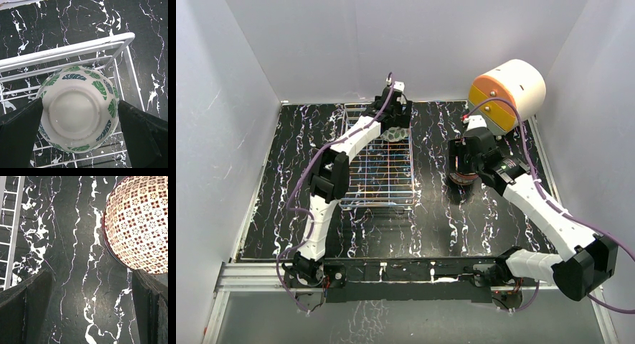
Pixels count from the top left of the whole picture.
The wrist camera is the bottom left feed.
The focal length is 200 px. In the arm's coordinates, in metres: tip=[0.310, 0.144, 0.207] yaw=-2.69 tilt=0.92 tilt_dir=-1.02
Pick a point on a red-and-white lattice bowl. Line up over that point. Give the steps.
Red-and-white lattice bowl: at (156, 219)
Spot straight below the gripper: (109, 264)
Offset right in the picture ~ 0.063 m
Offset up in the picture ~ 0.057 m
Picture right, in the arm's axes = (cos(yaw), sin(yaw)) = (cos(-2.69), sin(-2.69)) = (-0.900, -0.436)
Picture up, in the arm's axes = (-sin(yaw), cos(yaw)) = (0.436, -0.900)
Move = offset right * picture right + offset up * picture up = 0.063 * (-0.900, -0.436) + 0.057 * (0.436, -0.900) = (-0.032, -0.079) m
Target = tip + move = (0.310, 0.144) + (-0.032, -0.079) = (0.278, 0.065) m
Length of the move = sqrt((-0.032)**2 + (-0.079)**2) = 0.085 m
Lined up already (within 0.02 m)? 0.085 >= 0.02, so no
